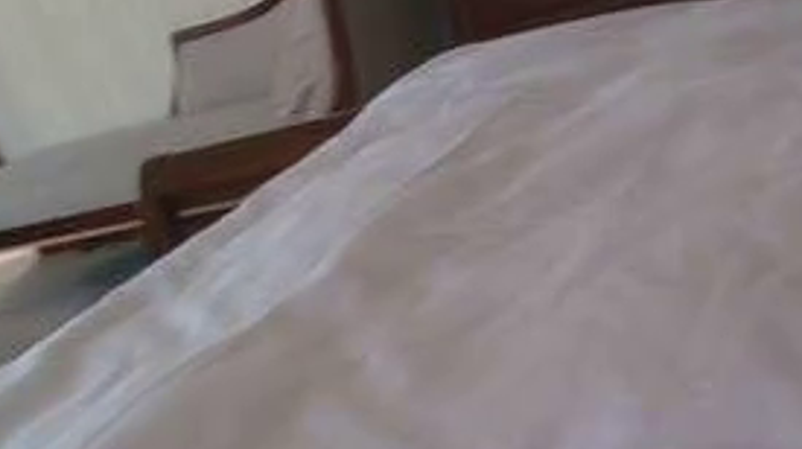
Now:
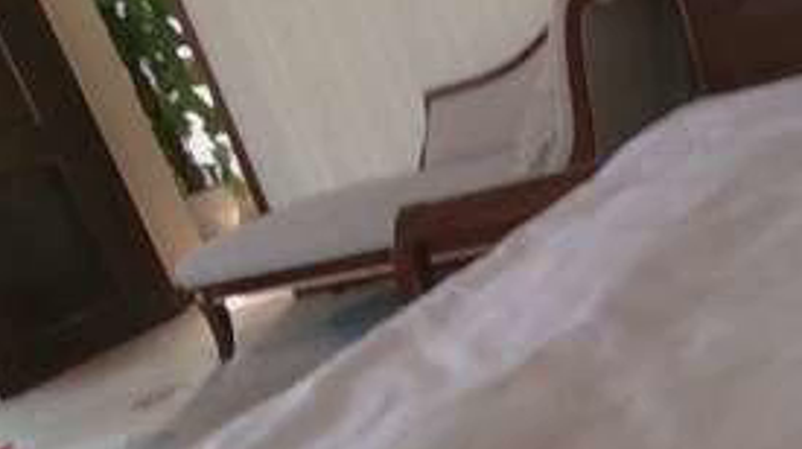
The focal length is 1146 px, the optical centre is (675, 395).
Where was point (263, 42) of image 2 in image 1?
out of view
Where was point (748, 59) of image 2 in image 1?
[513, 2]
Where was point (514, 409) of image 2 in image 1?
[248, 370]
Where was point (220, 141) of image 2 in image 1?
out of view
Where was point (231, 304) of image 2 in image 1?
out of view
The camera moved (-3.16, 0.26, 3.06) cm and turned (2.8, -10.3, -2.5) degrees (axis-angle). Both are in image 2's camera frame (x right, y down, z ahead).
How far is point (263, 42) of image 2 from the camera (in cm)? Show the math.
Match in image 1: out of view, so can't triangulate
Depth: about 421.6 cm
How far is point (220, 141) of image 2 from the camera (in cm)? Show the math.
Match in image 1: out of view, so can't triangulate
Depth: about 505.9 cm
